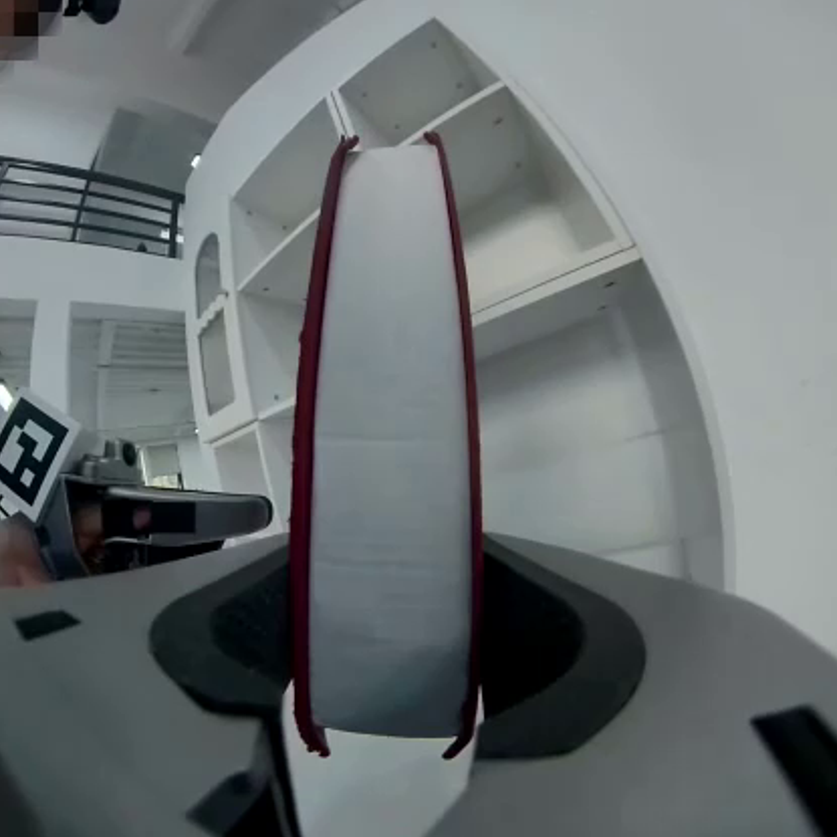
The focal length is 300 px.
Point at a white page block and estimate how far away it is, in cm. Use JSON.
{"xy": [392, 454], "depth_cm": 8.4}
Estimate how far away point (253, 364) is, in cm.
65.8
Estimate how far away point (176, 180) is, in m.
2.47
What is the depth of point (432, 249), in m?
0.10
